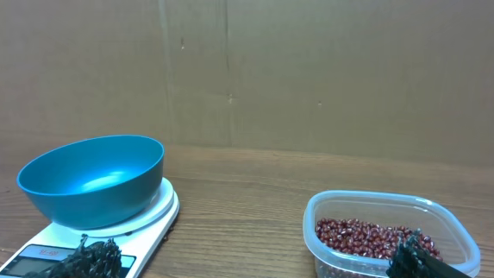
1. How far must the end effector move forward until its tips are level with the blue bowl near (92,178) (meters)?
0.291 m
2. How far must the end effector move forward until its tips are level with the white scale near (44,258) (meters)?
0.164 m
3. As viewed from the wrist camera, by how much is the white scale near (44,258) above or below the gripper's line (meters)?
0.168 m down
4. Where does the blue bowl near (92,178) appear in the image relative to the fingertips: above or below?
above
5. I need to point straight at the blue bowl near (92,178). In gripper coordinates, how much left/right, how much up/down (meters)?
0.249 m left; 0.135 m down
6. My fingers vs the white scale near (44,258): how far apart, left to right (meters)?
0.243 m left
